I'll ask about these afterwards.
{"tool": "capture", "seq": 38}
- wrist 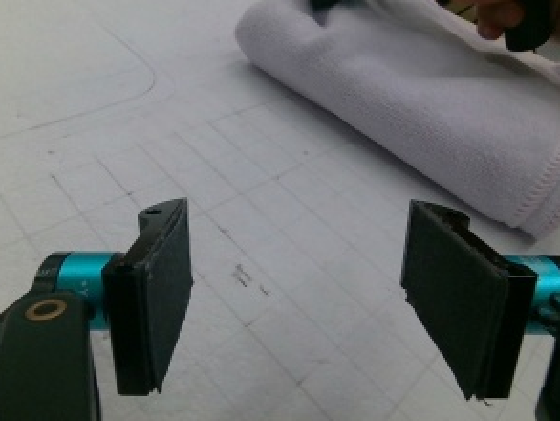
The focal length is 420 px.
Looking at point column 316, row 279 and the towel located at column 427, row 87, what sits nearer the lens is point column 316, row 279.
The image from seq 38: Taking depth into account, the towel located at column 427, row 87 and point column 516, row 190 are 6.5 centimeters apart.
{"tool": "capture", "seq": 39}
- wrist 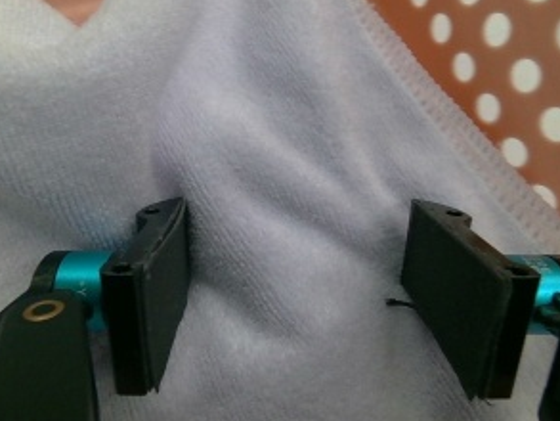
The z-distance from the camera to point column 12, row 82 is 8.5 centimeters.
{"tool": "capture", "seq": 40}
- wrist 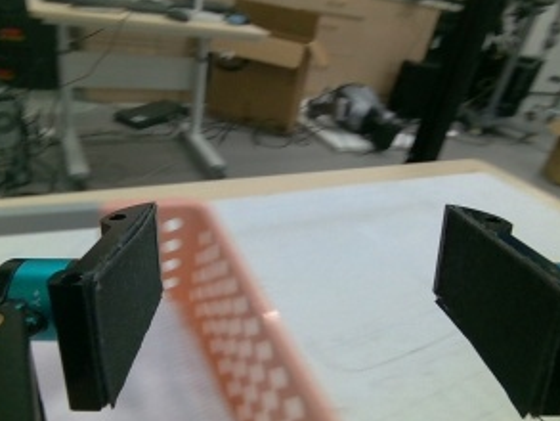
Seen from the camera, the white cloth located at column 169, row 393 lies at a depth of 23.7 centimeters.
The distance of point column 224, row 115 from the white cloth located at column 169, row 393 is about 232.6 centimeters.
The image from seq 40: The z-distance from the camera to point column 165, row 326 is 27.6 centimeters.
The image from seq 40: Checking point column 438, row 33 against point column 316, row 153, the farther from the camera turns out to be point column 438, row 33.
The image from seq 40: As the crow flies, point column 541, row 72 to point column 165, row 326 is 457.4 centimeters.
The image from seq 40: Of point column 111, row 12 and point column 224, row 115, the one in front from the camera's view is point column 111, row 12.
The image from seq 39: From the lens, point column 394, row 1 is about 13.6 centimeters away.
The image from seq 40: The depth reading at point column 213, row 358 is 25.4 centimeters.
